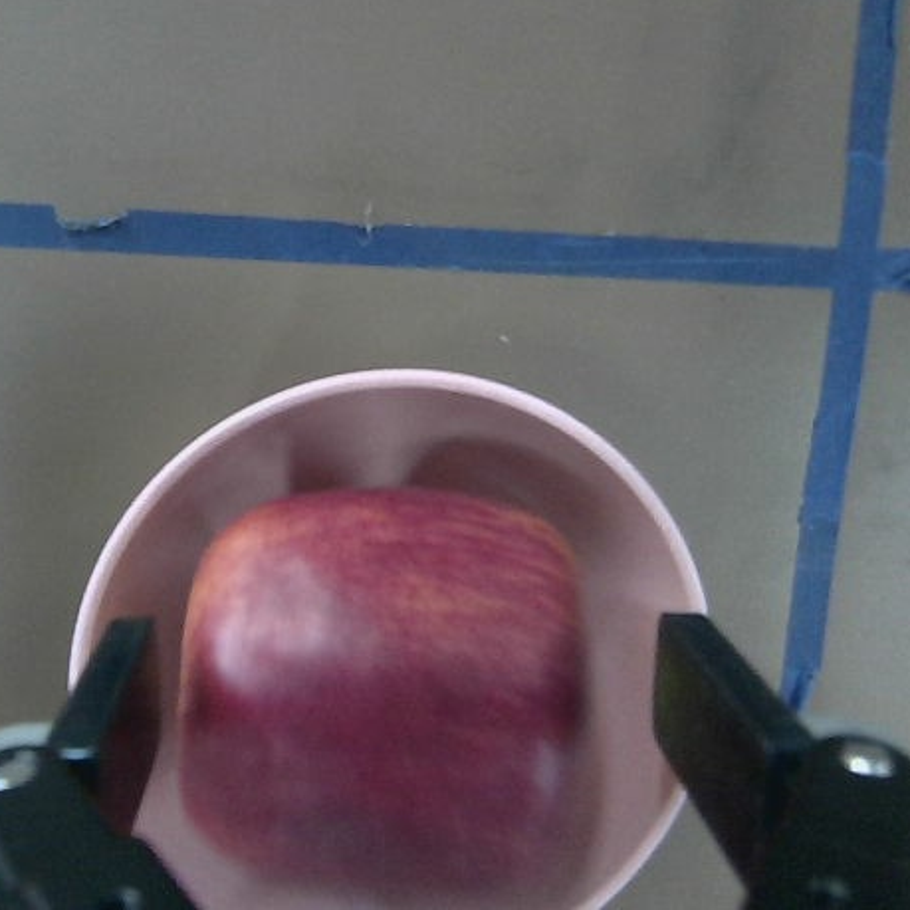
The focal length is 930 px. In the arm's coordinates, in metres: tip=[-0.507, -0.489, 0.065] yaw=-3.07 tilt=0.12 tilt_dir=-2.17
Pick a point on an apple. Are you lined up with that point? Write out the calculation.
Apple: pixel (381, 651)
Where the gripper would land: (396, 634)
Error right in the image ~ -0.002 m
Error up in the image ~ -0.003 m
Image right, in the arm's axes = (cos(yaw), sin(yaw)) = (cos(-3.07), sin(-3.07)) = (-0.997, -0.072)
Image up, in the arm's axes = (-sin(yaw), cos(yaw)) = (0.072, -0.997)
Move = error right * image right + error up * image up = -0.002 * (-0.997, -0.072) + (-0.003) * (0.072, -0.997) = (0.002, 0.003) m
Goal = tip + move = (-0.507, -0.489) + (0.002, 0.003) = (-0.505, -0.486) m
Length of the move = sqrt(0.002**2 + 0.003**2) = 0.004 m
Lined up (within 0.02 m)? 0.004 < 0.02, so yes
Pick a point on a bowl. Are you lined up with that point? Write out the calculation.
Bowl: pixel (389, 425)
Where the gripper would land: (396, 634)
Error right in the image ~ 0.004 m
Error up in the image ~ 0.034 m
Image right, in the arm's axes = (cos(yaw), sin(yaw)) = (cos(-3.07), sin(-3.07)) = (-0.997, -0.072)
Image up, in the arm's axes = (-sin(yaw), cos(yaw)) = (0.072, -0.997)
Move = error right * image right + error up * image up = 0.004 * (-0.997, -0.072) + 0.034 * (0.072, -0.997) = (-0.002, -0.034) m
Goal = tip + move = (-0.507, -0.489) + (-0.002, -0.034) = (-0.509, -0.523) m
Length of the move = sqrt((-0.002)**2 + (-0.034)**2) = 0.034 m
Lined up (within 0.02 m)? 0.034 >= 0.02, so no
